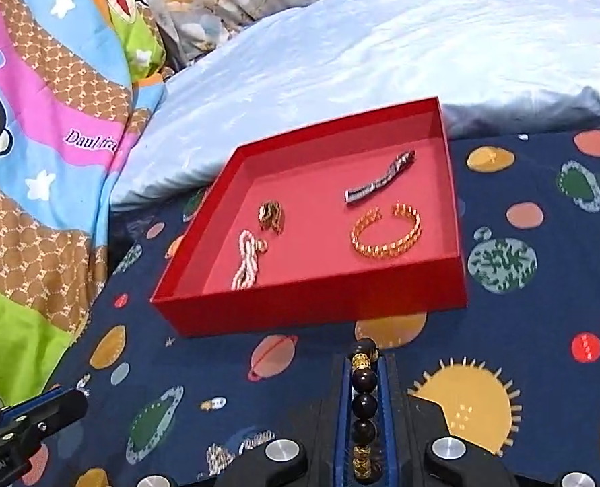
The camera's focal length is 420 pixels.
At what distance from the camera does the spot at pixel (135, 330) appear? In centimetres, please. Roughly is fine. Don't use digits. thirty-nine centimetres
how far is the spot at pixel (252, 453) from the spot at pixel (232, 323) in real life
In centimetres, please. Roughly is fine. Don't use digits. twenty-five centimetres
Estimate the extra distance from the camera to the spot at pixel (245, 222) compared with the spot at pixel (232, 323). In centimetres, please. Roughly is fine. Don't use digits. thirteen centimetres
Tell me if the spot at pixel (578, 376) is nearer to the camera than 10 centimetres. no
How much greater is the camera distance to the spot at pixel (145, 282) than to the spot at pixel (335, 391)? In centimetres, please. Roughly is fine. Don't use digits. thirty-five centimetres
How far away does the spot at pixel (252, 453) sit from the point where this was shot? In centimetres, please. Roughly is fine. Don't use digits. eight centimetres
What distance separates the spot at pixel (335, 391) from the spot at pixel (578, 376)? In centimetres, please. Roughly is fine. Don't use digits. eighteen centimetres
